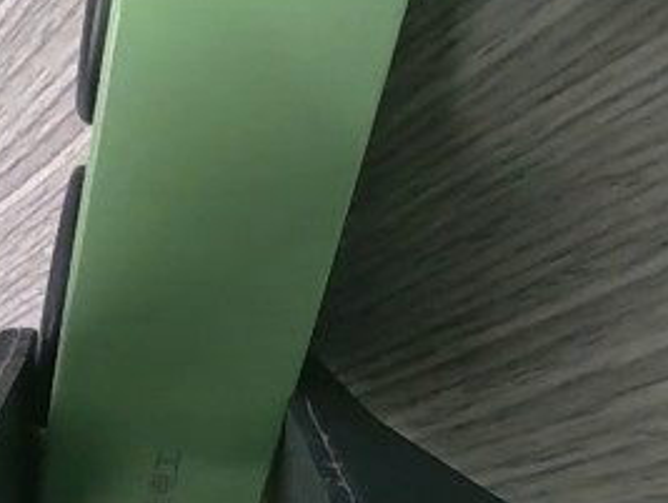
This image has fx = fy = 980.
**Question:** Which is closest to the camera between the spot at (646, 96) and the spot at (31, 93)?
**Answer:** spot at (646, 96)

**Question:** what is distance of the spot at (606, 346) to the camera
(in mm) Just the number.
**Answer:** 126

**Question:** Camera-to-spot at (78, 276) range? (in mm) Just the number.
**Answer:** 110

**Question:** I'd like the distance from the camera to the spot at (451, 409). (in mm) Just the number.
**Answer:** 141

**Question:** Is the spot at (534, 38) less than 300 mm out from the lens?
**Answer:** Yes.

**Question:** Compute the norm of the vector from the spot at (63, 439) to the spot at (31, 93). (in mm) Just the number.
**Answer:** 90

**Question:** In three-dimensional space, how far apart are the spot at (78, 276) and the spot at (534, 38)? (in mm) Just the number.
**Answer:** 61

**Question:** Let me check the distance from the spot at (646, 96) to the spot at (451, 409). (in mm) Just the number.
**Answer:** 50

